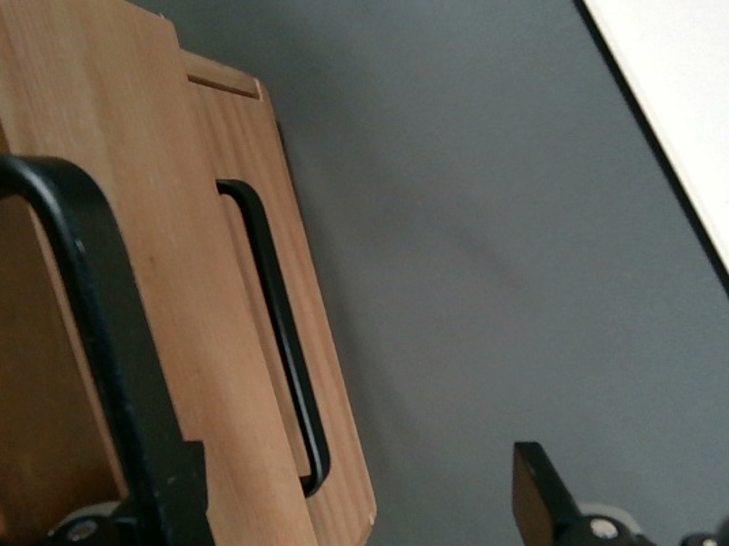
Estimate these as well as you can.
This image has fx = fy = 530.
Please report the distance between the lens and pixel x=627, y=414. 34.4 centimetres
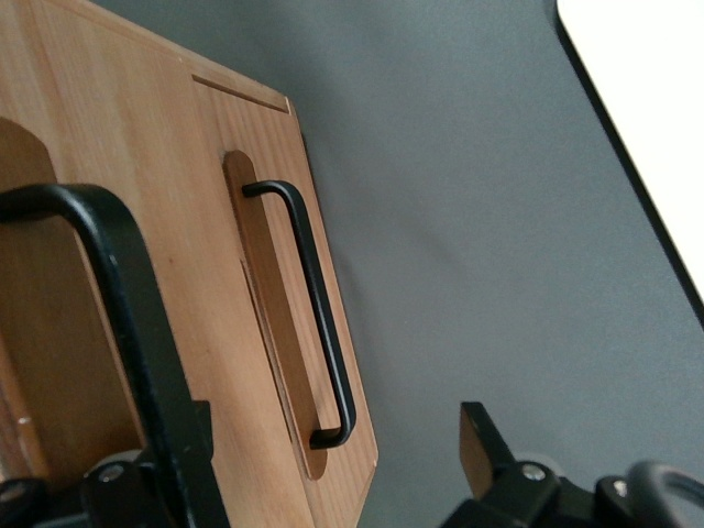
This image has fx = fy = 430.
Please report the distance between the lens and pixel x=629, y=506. 8.4 centimetres
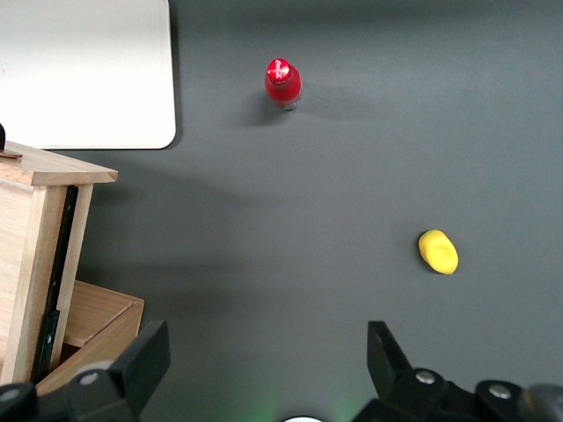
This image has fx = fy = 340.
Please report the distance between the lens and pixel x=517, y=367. 65.3 centimetres
